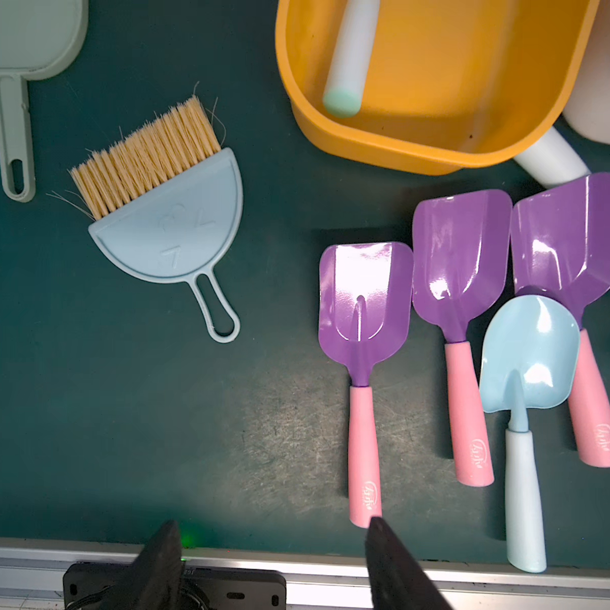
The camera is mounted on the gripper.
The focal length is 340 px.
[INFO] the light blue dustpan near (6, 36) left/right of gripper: left
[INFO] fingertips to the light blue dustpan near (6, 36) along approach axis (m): 0.234
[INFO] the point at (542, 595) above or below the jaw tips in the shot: below
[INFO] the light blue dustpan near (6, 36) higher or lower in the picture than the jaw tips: higher
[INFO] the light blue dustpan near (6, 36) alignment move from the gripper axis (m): 0.185 to the left, 0.148 up
